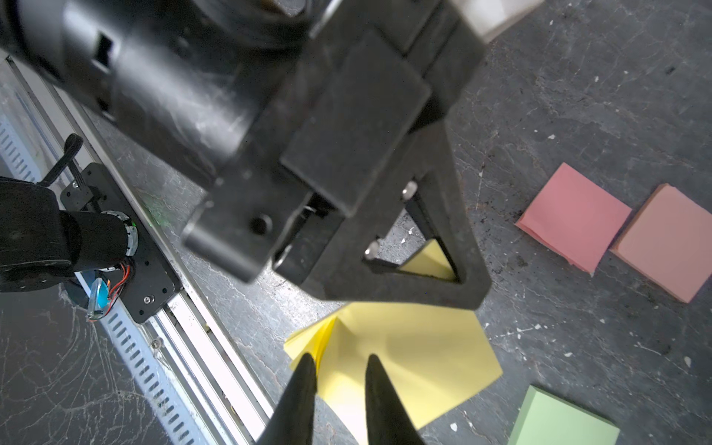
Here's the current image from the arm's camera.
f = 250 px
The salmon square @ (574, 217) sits 28.8cm from the gripper's fingertips.
